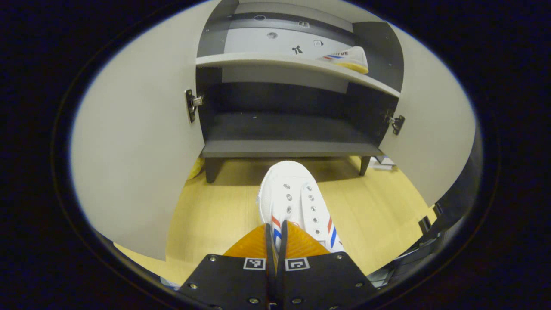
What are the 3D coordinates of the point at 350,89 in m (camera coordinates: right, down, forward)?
(0.267, -0.273, 0.386)

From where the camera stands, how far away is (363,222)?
0.226 meters

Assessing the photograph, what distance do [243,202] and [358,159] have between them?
0.412 metres

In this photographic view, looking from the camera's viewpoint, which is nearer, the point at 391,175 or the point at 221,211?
the point at 221,211

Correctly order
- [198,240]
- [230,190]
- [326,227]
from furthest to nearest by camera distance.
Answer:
[230,190]
[198,240]
[326,227]

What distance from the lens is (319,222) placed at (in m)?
0.119

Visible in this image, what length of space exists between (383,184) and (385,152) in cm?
15.0

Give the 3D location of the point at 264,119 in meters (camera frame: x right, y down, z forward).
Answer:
(-0.029, -0.114, 0.355)

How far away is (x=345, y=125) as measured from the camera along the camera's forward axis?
39.0 centimetres

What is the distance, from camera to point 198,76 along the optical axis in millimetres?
160

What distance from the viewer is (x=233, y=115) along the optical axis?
14.48 inches

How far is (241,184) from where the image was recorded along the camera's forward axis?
0.299m

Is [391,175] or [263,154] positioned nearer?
[263,154]

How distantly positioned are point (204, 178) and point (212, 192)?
2.08 inches

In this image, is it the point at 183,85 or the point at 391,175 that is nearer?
the point at 183,85

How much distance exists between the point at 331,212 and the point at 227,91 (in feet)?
1.511

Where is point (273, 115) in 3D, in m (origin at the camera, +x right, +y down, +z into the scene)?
(-0.006, -0.140, 0.390)

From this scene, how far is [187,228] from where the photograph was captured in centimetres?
18.6

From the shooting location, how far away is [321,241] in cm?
10.0

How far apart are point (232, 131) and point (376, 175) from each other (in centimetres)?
45.7

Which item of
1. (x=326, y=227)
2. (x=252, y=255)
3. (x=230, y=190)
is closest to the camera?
(x=252, y=255)

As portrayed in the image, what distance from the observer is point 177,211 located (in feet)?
0.687

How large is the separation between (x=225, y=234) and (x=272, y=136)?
0.231m
